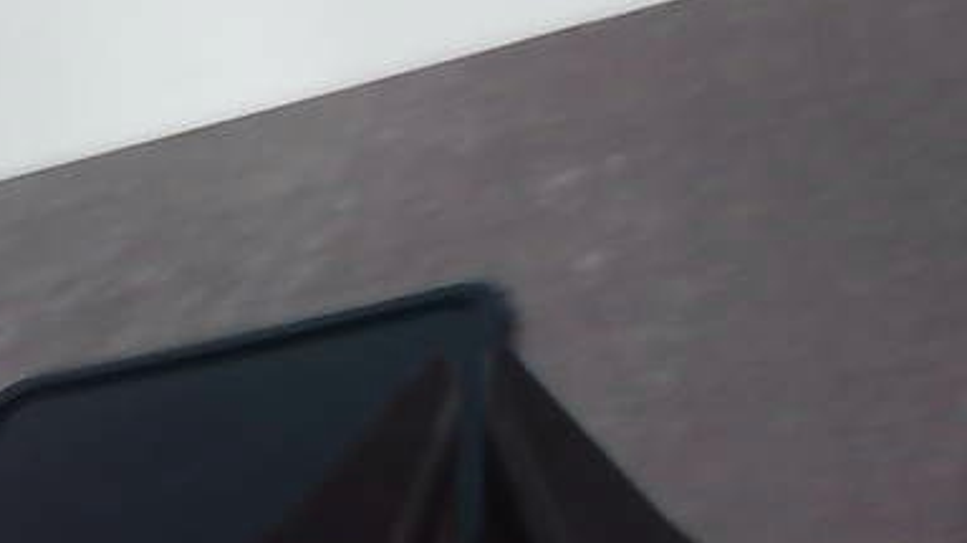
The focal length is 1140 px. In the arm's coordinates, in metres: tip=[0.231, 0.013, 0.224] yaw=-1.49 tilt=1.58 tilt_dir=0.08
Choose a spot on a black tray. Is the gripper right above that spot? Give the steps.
Black tray: at (140, 486)
Where the gripper would land: below the picture
Gap right in the picture ≈ -0.206 m
Gap up in the picture ≈ 0.277 m
Picture right, in the arm's axes = (cos(yaw), sin(yaw)) = (cos(-1.49), sin(-1.49)) = (0.081, -0.997)
Picture up, in the arm's axes = (-sin(yaw), cos(yaw)) = (0.997, 0.081)
Move = gap right × picture right + gap up × picture up = -0.206 × (0.081, -0.997) + 0.277 × (0.997, 0.081) = (0.259, 0.228) m
Target = tip + move = (0.231, 0.013) + (0.259, 0.228) = (0.490, 0.241) m
Length of the move = √(0.259² + 0.228²) = 0.345 m
Lined up (within 0.02 m)? 0.345 ≥ 0.02, so no
